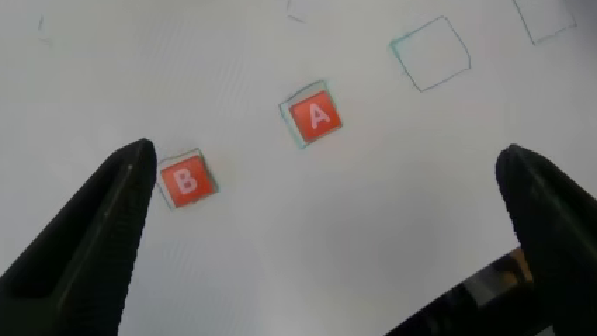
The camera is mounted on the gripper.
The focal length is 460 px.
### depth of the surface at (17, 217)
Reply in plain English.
31.9 cm, roughly.

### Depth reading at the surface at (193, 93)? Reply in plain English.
34.5 cm.

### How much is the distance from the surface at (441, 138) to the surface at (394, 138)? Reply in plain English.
They're about 4.3 cm apart.

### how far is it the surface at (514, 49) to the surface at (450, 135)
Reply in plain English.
Roughly 9.8 cm in a straight line.

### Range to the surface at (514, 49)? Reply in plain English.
40.1 cm, roughly.

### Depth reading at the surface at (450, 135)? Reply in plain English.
Approximately 38.7 cm.

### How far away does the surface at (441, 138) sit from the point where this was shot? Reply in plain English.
38.6 cm.

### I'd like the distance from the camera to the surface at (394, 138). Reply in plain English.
Somewhere near 37.7 cm.

